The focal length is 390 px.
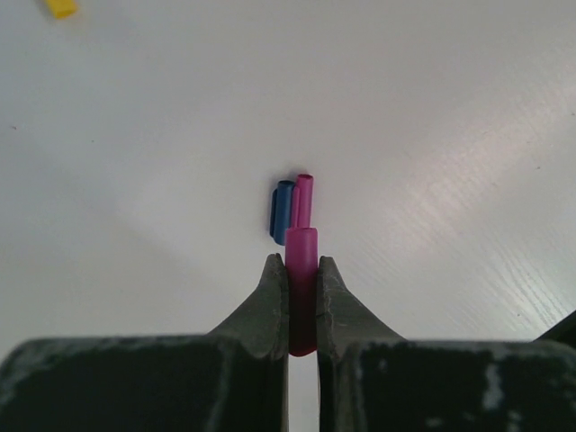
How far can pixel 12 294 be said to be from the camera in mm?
276

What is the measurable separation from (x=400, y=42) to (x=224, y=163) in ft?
0.414

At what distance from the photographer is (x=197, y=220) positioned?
0.258 m

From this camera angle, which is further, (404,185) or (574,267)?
(574,267)

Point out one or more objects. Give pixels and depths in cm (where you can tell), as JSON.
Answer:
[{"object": "blue cap", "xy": [281, 211], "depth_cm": 24.7}, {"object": "pink cap", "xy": [303, 196], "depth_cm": 24.3}, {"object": "yellow cap", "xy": [61, 8]}, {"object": "magenta cap", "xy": [301, 245], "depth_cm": 12.6}]

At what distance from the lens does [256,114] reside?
233 millimetres

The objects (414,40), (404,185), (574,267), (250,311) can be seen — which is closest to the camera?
(250,311)

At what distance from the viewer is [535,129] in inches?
9.30

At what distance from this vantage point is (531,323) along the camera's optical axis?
29.2 centimetres

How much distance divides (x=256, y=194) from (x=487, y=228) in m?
0.161

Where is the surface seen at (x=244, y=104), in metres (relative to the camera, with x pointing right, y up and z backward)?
(-0.026, 0.066, -0.231)

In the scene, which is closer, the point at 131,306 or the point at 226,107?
the point at 226,107

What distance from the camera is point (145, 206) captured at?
254mm

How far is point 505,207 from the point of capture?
25.6cm

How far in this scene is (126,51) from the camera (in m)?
0.220

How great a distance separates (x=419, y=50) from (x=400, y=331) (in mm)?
200

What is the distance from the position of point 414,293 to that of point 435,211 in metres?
0.066

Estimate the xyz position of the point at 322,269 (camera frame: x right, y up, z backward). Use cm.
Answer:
(1.1, -1.7, -12.4)
